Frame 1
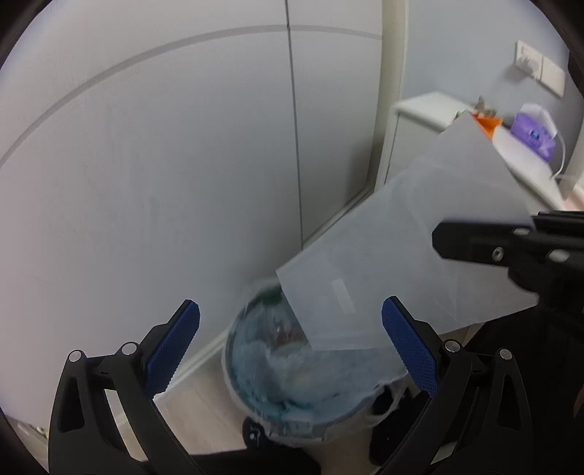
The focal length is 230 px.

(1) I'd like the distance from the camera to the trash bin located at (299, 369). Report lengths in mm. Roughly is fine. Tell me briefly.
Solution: Around 285 millimetres.
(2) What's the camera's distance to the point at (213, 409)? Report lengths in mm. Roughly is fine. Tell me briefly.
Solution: The depth is 468 millimetres.
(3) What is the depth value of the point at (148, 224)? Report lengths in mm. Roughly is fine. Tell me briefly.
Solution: The point at (148, 224) sits about 241 millimetres away.
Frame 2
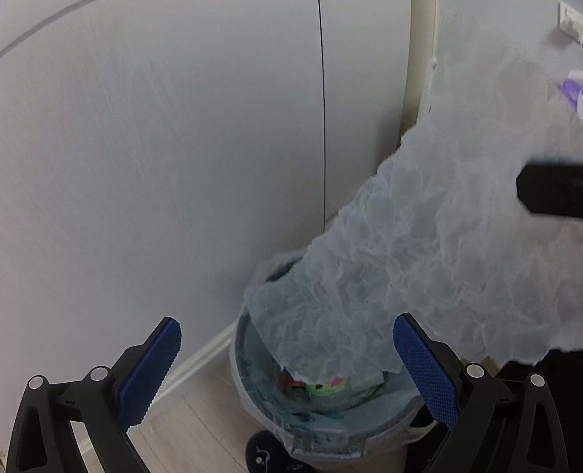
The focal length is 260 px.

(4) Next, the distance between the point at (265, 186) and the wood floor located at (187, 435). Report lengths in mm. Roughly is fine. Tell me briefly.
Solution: 575 millimetres
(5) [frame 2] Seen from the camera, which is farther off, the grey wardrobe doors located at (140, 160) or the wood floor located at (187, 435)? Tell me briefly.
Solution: The wood floor.
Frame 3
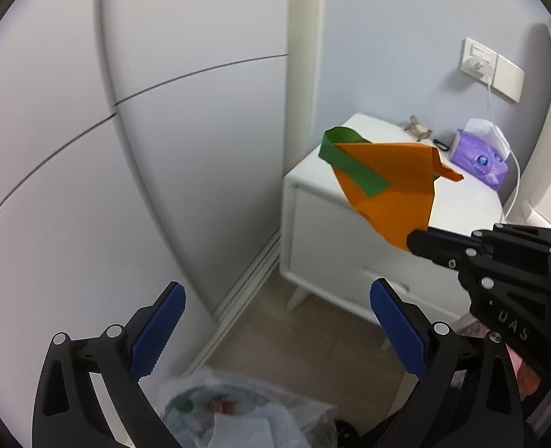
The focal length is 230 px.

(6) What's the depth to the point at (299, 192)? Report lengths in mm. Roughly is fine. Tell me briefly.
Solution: 313 millimetres.
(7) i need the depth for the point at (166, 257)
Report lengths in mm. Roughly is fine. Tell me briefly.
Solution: 313 millimetres from the camera.
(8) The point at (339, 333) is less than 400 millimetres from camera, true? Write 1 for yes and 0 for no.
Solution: 0
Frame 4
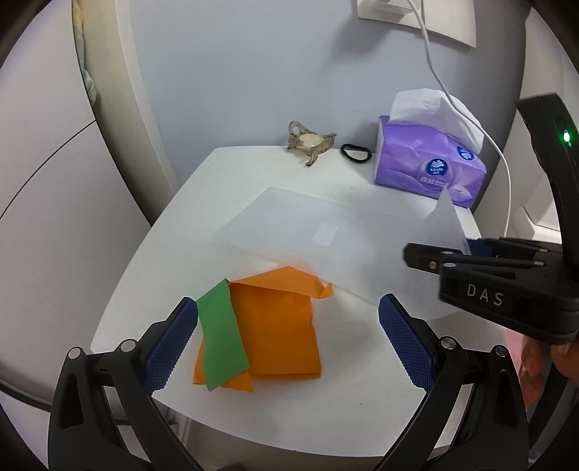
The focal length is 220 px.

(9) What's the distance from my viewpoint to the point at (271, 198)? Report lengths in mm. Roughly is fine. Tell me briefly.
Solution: It's about 234 millimetres away.
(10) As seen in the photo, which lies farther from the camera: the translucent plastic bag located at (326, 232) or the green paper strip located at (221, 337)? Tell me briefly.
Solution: It's the translucent plastic bag.
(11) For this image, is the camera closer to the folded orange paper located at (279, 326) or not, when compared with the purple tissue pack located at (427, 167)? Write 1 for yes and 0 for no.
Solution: 1
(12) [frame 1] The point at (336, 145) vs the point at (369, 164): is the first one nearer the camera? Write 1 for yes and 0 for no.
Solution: 1
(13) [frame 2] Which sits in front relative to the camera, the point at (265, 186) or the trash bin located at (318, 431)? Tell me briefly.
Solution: It looks like the trash bin located at (318, 431) is nearer.
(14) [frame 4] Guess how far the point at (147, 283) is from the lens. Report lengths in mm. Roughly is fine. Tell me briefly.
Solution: It's 172 millimetres away.
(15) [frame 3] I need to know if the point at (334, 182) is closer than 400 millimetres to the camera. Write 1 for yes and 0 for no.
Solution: 1
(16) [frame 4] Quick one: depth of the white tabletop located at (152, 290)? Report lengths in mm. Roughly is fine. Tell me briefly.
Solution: The depth is 167 millimetres.
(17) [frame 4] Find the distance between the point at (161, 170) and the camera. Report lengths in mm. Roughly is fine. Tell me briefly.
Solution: The depth is 357 millimetres.
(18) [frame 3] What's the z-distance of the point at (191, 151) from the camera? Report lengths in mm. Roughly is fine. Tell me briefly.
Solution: The camera is 314 millimetres from the point at (191, 151).
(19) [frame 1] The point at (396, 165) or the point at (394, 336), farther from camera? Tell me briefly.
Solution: The more distant is the point at (396, 165).
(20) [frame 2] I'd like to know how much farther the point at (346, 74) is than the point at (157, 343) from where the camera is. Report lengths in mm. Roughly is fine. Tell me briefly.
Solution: Something like 304 millimetres.
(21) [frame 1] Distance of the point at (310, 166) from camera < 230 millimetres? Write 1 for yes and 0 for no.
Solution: 0
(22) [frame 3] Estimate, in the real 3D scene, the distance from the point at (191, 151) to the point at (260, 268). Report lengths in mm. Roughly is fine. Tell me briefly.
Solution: Straight line: 475 millimetres.
